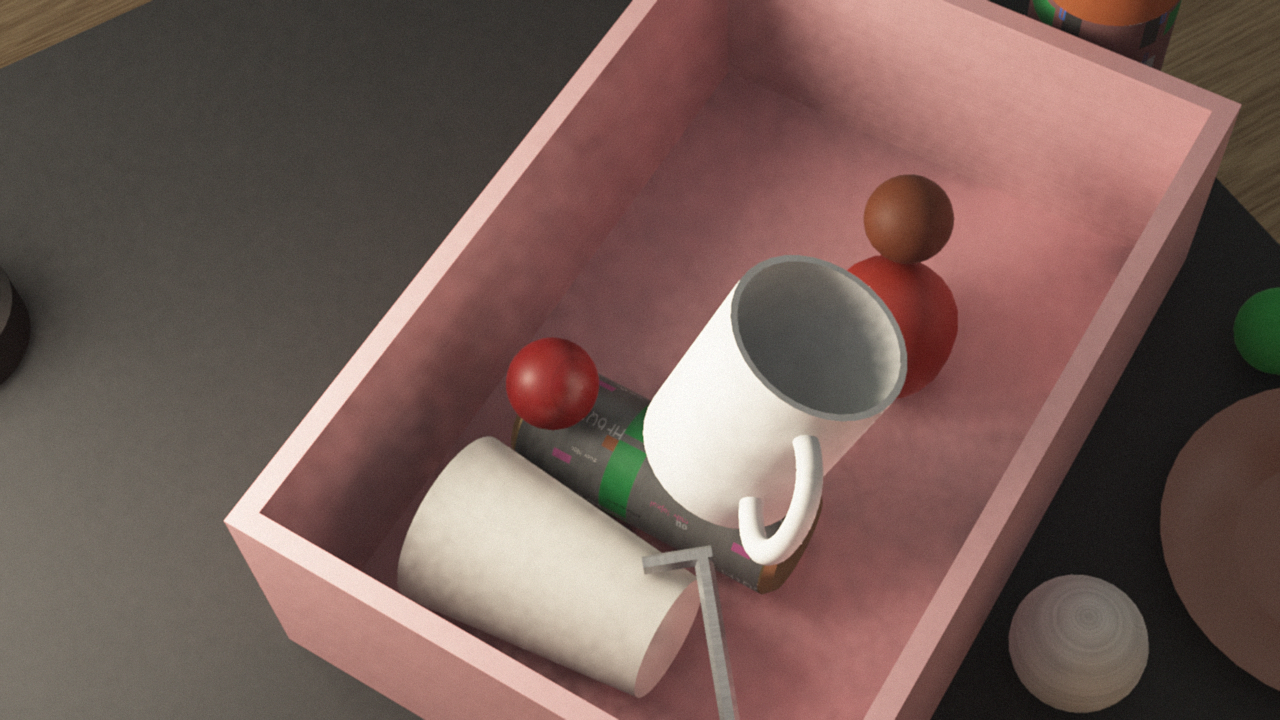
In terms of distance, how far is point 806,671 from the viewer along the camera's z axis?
80.4 centimetres

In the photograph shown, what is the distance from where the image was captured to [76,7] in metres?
1.826

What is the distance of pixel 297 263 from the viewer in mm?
929

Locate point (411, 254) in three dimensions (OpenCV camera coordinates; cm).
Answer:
(-11.4, -5.3, 92.8)

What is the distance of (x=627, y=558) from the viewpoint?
2.499 feet

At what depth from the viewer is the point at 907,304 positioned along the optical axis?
0.820m

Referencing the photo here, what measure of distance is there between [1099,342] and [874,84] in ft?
0.733

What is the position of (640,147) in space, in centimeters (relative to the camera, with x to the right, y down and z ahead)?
(0.0, -10.4, 91.1)

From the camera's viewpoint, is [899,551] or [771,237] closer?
[899,551]

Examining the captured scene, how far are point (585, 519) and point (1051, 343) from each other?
253mm

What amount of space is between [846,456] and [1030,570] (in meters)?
0.097

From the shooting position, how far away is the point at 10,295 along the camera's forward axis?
0.890m

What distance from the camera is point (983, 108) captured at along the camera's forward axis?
0.883m

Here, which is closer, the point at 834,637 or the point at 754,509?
the point at 754,509

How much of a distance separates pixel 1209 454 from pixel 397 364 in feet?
1.190

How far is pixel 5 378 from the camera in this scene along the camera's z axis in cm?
89.7
